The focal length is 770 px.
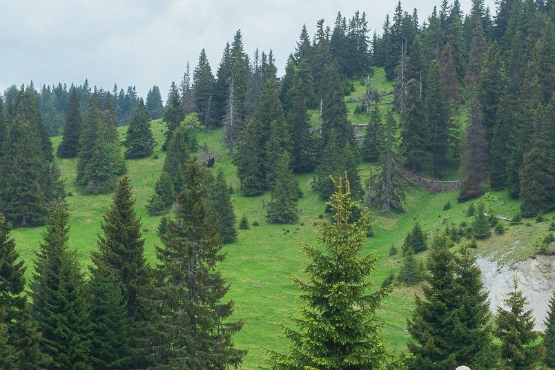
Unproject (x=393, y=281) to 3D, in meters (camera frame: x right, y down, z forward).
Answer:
(3.47, 2.89, 22.62)

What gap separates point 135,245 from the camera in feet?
189

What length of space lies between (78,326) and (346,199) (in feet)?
107

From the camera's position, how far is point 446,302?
139 feet

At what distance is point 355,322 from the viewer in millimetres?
20923

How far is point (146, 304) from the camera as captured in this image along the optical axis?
175 ft

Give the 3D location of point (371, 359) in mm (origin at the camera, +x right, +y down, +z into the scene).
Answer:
(2577, 4773, 20525)

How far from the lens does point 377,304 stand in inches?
839

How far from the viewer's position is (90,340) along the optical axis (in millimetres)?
50618

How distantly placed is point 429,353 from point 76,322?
77.1ft

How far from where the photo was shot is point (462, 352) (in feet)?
136

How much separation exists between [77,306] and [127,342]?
13.3ft

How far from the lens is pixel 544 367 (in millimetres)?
47525

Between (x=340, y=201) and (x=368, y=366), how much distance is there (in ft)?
16.3

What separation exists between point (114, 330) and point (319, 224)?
3300cm

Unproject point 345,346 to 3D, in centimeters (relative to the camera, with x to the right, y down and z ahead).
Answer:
(191, 453, 2114)

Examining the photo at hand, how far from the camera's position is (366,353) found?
20614mm

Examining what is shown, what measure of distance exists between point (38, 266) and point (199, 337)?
51.4ft
